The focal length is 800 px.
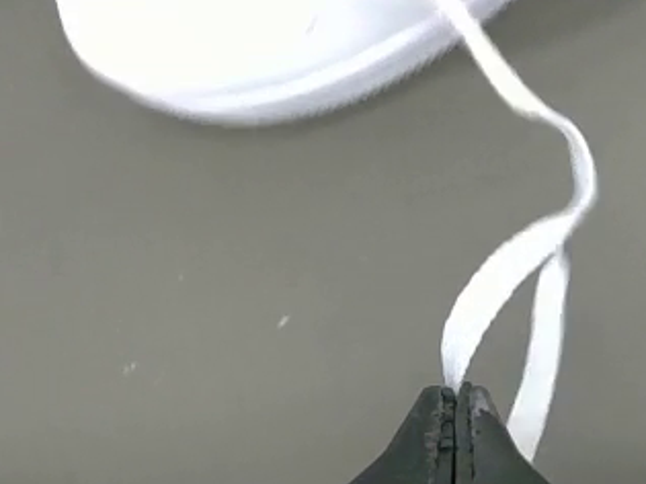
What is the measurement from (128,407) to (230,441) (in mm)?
56

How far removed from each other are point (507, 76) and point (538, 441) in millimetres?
142

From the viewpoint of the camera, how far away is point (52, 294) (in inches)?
15.78

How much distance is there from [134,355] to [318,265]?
4.28 inches

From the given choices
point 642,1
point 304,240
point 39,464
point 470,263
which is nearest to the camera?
point 642,1

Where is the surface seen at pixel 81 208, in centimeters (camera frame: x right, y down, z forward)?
(-10.7, -1.4, 38.4)

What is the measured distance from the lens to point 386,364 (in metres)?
0.33

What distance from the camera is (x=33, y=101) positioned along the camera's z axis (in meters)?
0.38

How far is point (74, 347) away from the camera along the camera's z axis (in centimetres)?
40.1

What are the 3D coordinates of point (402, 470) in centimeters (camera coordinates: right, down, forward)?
(1.0, 2.9, 10.0)

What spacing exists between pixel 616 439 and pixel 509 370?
0.05 meters

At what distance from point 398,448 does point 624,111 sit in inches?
7.98

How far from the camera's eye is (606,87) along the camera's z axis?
0.900 feet

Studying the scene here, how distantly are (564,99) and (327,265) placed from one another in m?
0.12

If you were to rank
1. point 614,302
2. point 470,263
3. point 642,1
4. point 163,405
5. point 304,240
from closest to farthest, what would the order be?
point 642,1 → point 614,302 → point 470,263 → point 304,240 → point 163,405

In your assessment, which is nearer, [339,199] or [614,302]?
[614,302]

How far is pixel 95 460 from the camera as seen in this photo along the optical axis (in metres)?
0.41

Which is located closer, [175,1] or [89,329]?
[175,1]

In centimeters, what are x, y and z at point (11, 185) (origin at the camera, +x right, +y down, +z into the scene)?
(-14.2, -2.5, 39.9)

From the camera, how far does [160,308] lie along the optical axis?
14.76 inches

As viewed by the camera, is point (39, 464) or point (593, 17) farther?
point (39, 464)

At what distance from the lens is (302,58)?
27.8 cm

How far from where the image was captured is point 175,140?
35.6 centimetres
